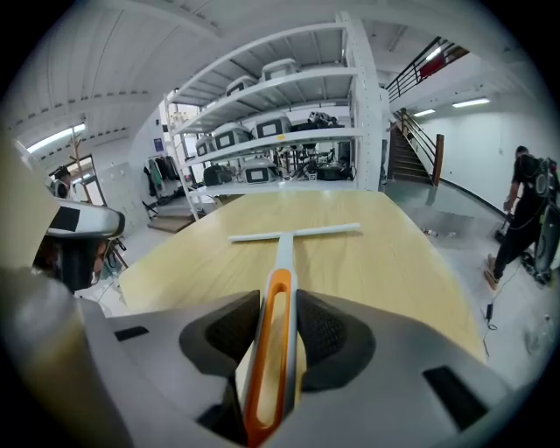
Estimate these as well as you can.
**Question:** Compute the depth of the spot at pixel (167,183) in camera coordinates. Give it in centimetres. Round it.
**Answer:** 330 centimetres

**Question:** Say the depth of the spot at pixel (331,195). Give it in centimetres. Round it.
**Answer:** 43 centimetres

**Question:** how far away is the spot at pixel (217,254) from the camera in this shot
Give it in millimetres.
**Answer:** 233 millimetres

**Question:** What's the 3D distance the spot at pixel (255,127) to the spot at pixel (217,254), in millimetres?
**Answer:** 1236 millimetres

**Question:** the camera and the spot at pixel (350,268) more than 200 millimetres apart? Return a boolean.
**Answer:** false

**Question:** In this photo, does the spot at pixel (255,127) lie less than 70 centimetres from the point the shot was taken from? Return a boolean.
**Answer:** false

